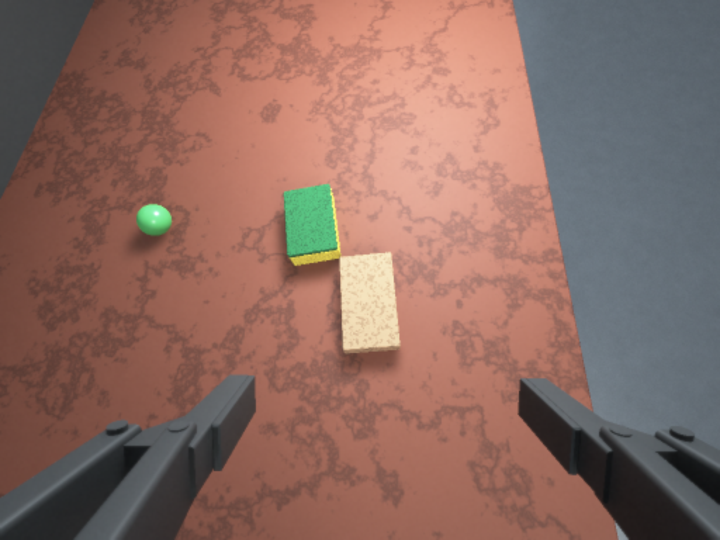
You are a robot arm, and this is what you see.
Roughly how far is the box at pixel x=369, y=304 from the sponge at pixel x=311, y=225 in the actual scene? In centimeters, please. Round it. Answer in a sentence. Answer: The 3D distance between the box at pixel x=369, y=304 and the sponge at pixel x=311, y=225 comes to 12 cm.
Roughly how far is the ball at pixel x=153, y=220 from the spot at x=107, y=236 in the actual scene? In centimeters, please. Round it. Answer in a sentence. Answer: The 3D distance between the ball at pixel x=153, y=220 and the spot at x=107, y=236 comes to 10 cm.
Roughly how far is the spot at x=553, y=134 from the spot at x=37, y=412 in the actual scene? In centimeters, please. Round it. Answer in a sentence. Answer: The 3D distance between the spot at x=553, y=134 and the spot at x=37, y=412 comes to 184 cm.
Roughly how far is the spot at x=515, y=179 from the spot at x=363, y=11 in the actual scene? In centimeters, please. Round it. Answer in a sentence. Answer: The 3D distance between the spot at x=515, y=179 and the spot at x=363, y=11 comes to 40 cm.
